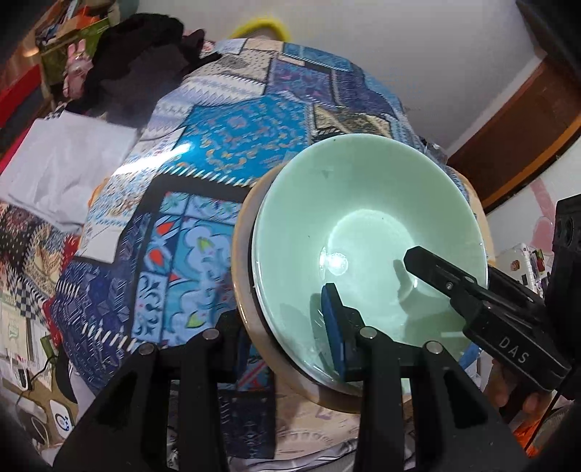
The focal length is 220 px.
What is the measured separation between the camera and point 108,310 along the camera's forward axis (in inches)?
5.51

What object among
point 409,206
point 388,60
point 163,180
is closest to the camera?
point 409,206

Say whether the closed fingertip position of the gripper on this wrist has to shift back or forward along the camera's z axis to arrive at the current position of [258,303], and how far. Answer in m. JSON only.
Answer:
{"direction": "back", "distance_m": 0.043}

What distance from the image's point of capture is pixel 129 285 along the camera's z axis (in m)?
0.157

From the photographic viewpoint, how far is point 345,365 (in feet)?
0.215

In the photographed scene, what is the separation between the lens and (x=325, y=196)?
127 mm

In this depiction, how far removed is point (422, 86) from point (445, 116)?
0.440 m

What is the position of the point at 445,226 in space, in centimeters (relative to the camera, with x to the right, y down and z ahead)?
(11.4, -0.6, 13.6)

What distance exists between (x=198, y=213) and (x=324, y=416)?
0.759 ft

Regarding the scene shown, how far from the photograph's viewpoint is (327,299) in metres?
0.104

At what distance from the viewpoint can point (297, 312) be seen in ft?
0.332

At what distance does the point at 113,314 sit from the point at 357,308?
0.648 feet

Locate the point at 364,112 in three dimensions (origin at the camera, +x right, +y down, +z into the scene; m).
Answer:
(0.192, -0.321, 0.498)

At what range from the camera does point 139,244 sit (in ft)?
0.578

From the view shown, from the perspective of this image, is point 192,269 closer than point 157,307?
No

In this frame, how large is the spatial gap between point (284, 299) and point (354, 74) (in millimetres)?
766

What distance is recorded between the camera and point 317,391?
0.079 meters

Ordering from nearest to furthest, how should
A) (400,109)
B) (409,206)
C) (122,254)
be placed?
1. (409,206)
2. (122,254)
3. (400,109)

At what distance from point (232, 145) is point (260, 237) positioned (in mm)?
231

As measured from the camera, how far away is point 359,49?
1.018 metres

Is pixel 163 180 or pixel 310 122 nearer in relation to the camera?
pixel 163 180

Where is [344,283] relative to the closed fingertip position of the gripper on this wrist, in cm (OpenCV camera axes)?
(3.3, -0.5, 0.2)

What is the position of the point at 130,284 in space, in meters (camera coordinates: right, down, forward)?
(-0.142, 0.044, 0.157)

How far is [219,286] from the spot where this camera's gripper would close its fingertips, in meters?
0.087

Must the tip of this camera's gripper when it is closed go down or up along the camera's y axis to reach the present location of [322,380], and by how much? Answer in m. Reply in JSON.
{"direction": "down", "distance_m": 0.026}

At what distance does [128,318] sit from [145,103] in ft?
1.400

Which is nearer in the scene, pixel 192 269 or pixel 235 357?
pixel 235 357
